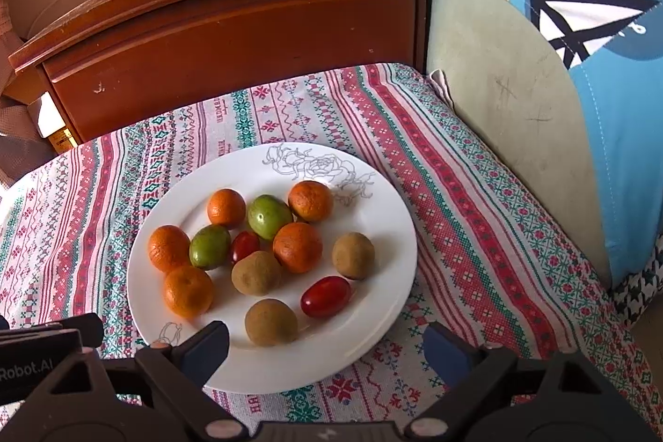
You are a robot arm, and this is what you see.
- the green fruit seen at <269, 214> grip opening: 28 millimetres
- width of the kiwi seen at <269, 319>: 30 millimetres
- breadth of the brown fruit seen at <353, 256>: 26 millimetres
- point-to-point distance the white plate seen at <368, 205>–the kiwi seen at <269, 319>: 113 millimetres
